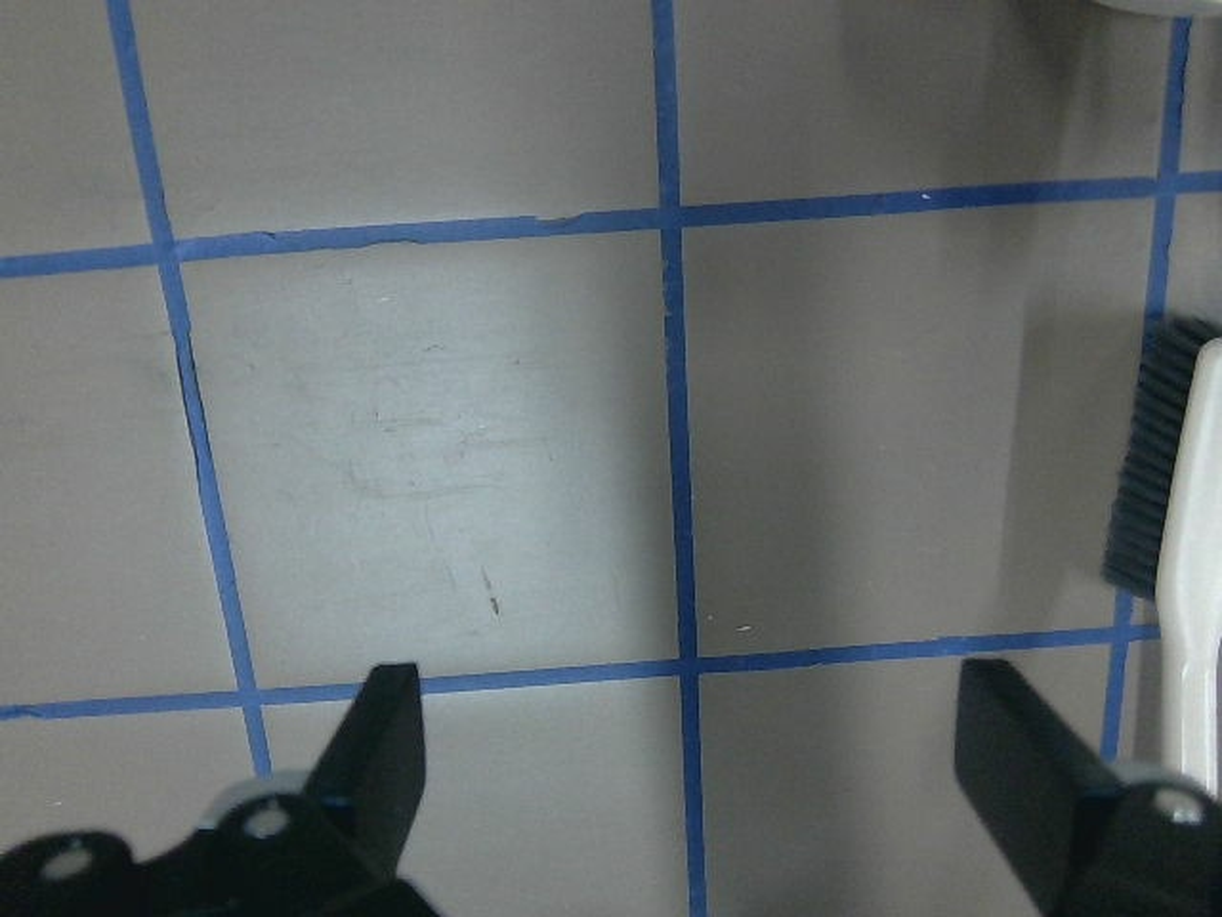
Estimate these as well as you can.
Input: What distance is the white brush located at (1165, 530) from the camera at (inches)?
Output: 17.1in
